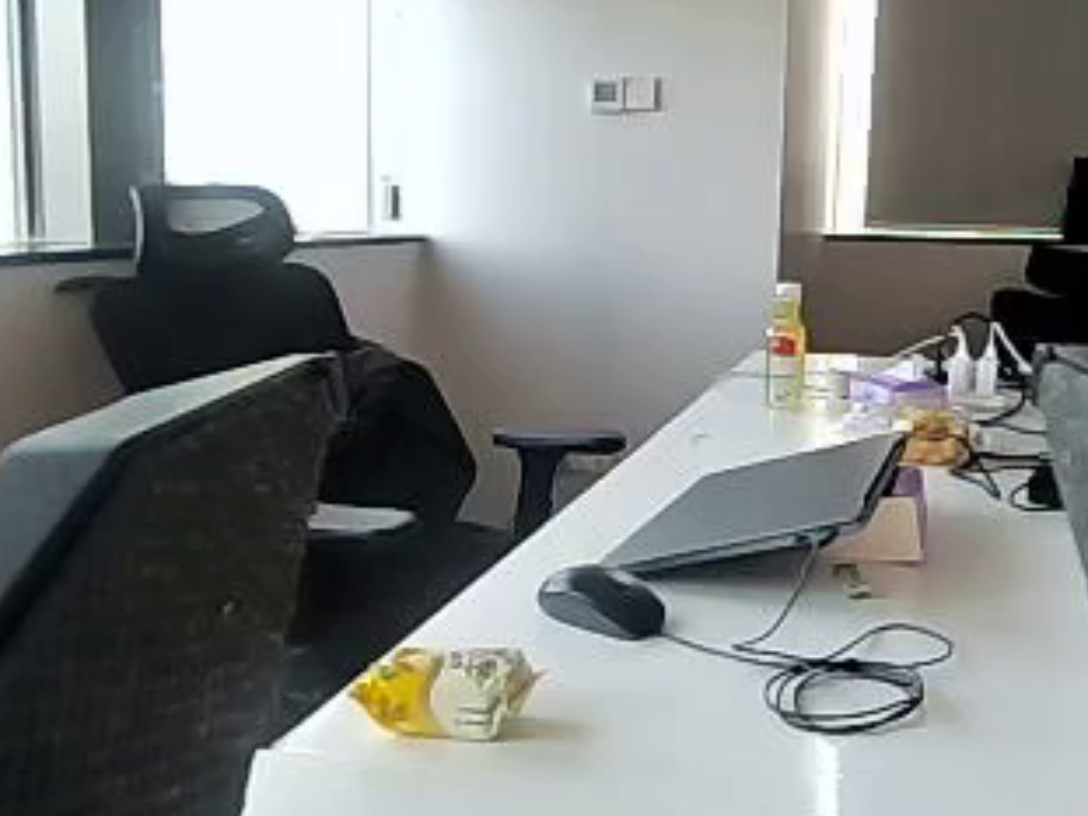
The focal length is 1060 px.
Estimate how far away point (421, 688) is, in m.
0.616
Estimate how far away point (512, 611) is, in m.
0.806
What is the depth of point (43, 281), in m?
1.510
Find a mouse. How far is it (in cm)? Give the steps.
Location: (596, 600)
Endpoints: (545, 581), (665, 621)
Size in the image = sqrt((665 - 545)^2 + (621 - 581)^2) = 126 px
Actual size ≈ 9.6 cm
Distance from the camera = focal length * actual size / size in the image = 1060 * 9.6 / 126 = 80.8 cm
